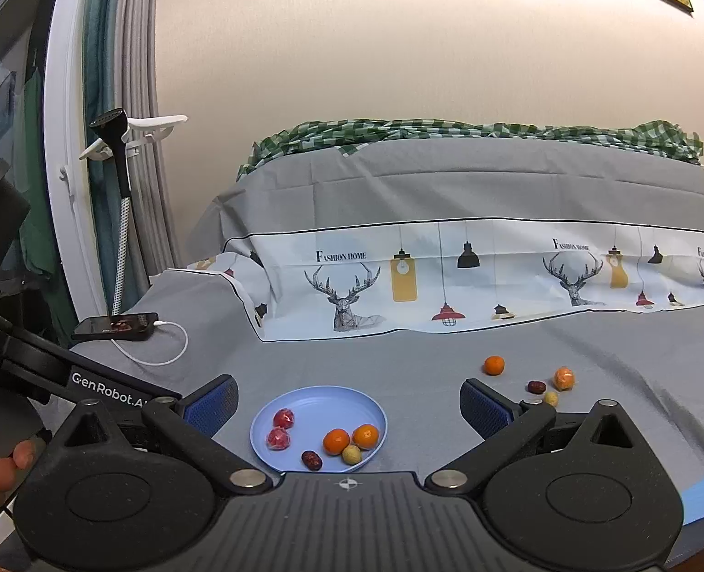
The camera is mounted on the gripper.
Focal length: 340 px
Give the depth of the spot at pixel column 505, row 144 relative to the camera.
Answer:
The spot at pixel column 505, row 144 appears at a camera distance of 31.6 in.
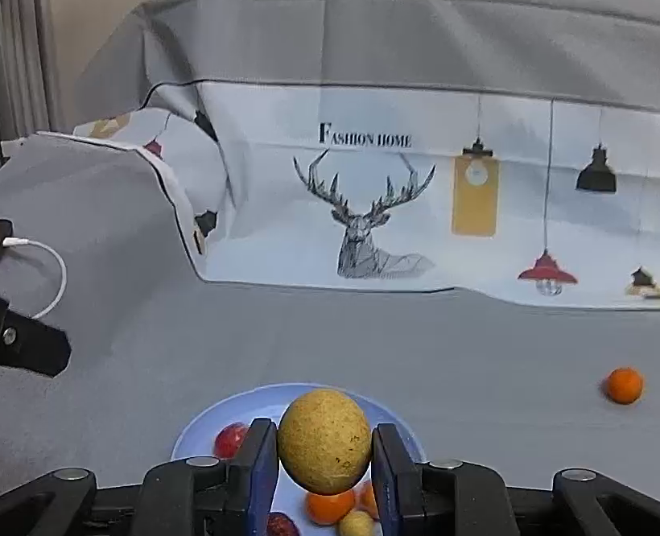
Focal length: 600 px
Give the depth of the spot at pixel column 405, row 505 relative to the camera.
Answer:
The spot at pixel column 405, row 505 appears at a camera distance of 3.8 in.
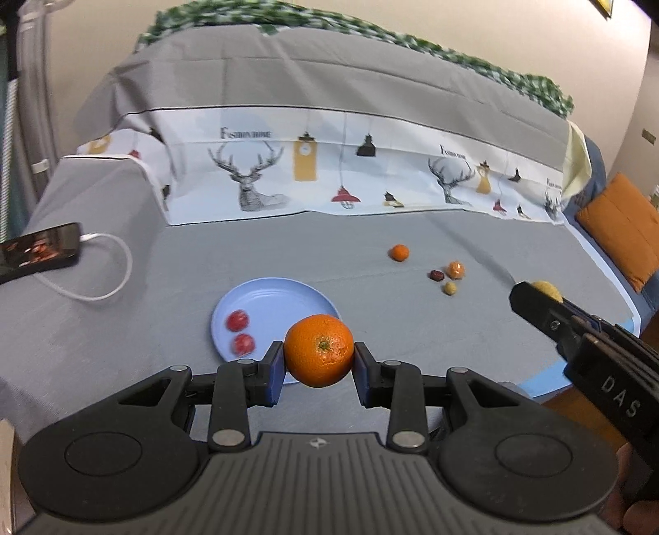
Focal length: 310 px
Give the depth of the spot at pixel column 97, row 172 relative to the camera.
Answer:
The spot at pixel column 97, row 172 appears at a camera distance of 16.5 in.
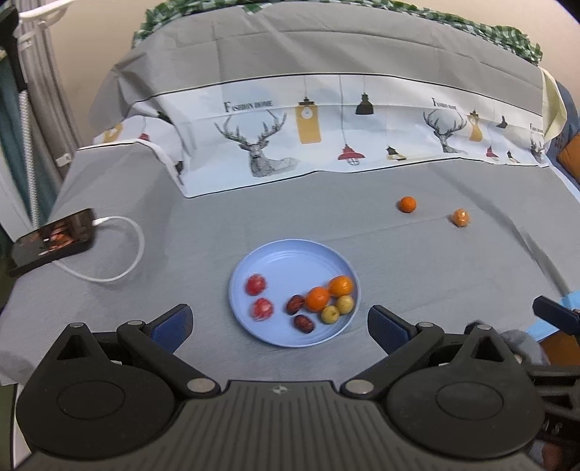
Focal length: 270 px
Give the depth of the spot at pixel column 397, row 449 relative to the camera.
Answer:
The spot at pixel column 397, row 449 appears at a camera distance of 1.5 in.
